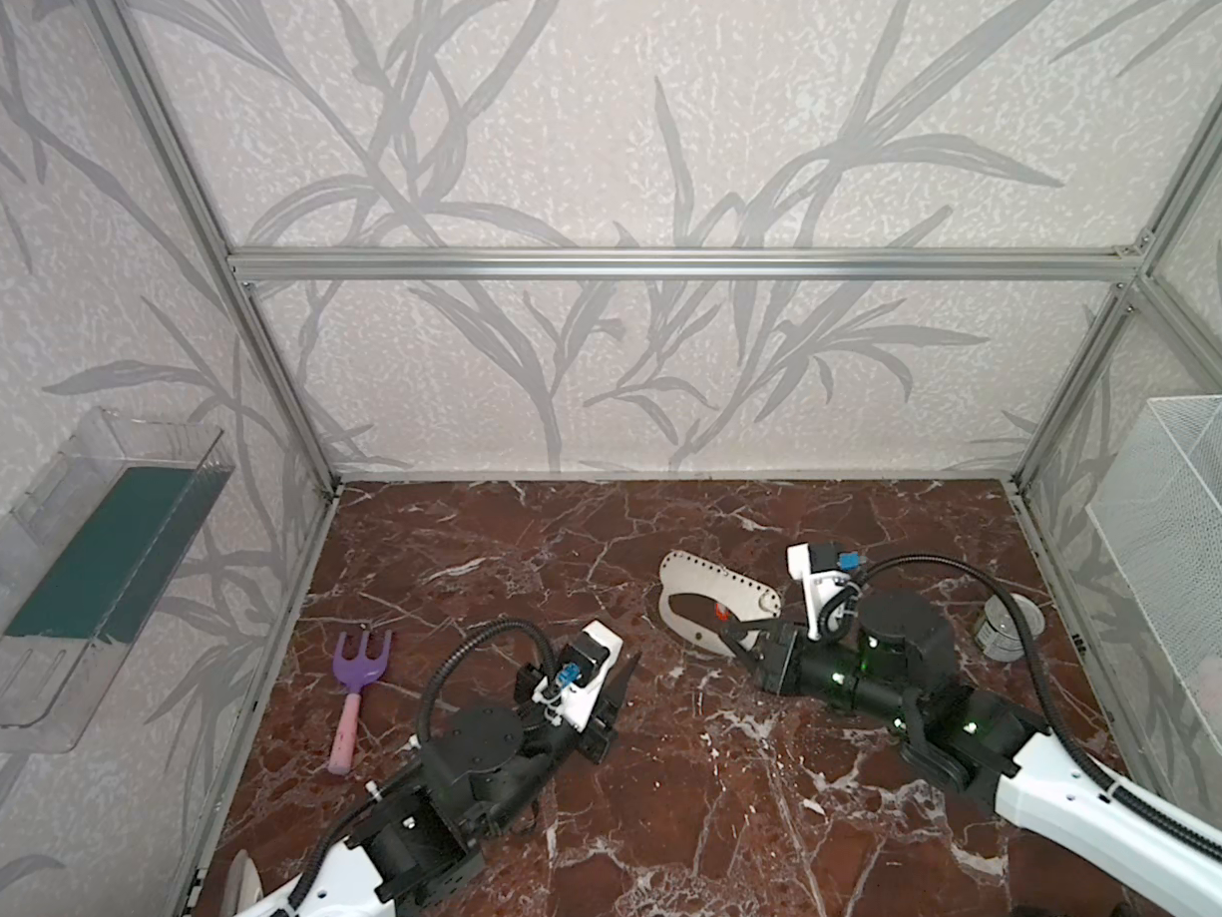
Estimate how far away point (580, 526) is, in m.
1.176
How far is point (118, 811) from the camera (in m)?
0.798
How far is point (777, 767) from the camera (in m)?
0.922
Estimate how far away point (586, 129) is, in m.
0.858
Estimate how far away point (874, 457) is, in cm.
126.4
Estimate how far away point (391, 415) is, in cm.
118.2
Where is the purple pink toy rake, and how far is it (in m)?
(364, 669), 0.992 m
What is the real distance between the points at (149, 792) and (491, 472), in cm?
66.8
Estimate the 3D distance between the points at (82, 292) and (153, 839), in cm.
60.6
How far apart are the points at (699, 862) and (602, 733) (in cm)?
32.5
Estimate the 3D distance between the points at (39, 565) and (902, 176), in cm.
102.8
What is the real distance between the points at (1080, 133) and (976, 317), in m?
0.255
